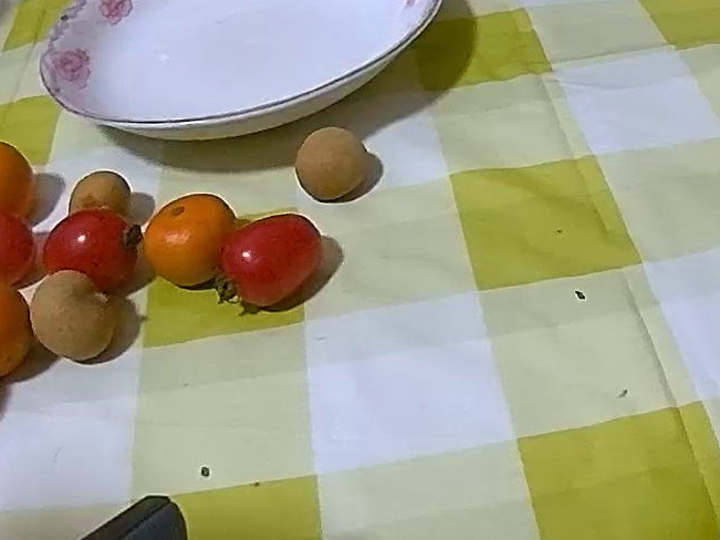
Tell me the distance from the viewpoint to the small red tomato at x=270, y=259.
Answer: 9.9 in
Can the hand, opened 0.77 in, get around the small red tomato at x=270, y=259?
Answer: no
